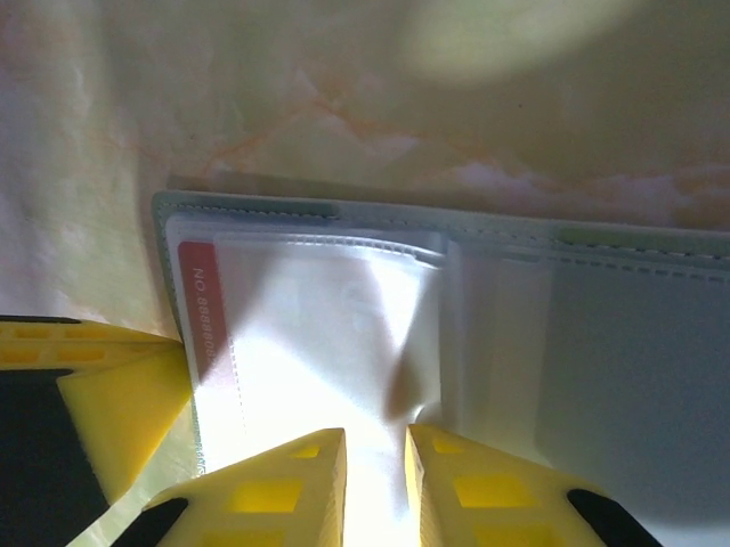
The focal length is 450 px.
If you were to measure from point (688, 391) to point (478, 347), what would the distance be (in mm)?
32

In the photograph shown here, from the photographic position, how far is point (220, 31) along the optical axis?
98 millimetres

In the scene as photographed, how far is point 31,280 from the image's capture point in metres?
0.181

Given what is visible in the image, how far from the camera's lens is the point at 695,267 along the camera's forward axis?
6.6 cm

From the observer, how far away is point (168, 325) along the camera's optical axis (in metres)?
0.141

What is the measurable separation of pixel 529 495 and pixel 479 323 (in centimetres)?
2.8

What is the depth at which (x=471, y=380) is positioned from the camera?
8.2cm

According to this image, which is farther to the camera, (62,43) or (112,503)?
(62,43)

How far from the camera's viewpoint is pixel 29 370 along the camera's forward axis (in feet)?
0.320

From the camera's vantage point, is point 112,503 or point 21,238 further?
point 21,238

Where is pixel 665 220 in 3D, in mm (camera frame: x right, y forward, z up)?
(45, 67, 8)

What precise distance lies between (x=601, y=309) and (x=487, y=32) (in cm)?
4.8

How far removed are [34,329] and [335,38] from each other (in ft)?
0.369

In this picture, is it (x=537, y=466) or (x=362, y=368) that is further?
(x=362, y=368)

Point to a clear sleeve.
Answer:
(331,331)

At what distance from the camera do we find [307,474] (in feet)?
0.232

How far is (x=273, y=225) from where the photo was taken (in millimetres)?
95

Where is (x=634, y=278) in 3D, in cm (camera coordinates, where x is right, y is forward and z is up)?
(4.1, 6.8, -0.1)
